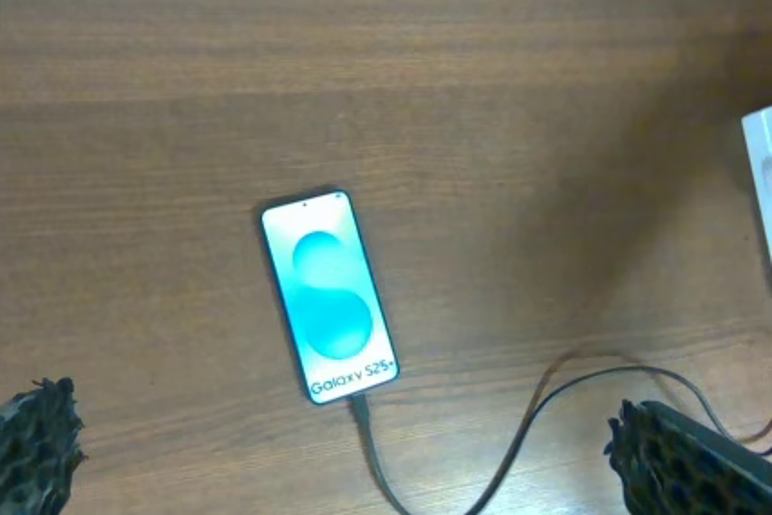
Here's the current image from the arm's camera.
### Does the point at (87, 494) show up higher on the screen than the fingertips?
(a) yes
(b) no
(b) no

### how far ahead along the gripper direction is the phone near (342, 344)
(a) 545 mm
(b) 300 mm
(b) 300 mm

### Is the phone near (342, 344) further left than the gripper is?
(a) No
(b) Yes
(b) Yes

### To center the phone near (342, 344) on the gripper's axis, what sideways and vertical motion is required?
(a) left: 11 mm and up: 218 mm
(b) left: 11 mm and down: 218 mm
(b) left: 11 mm and down: 218 mm

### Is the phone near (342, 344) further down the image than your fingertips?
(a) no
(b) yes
(a) no

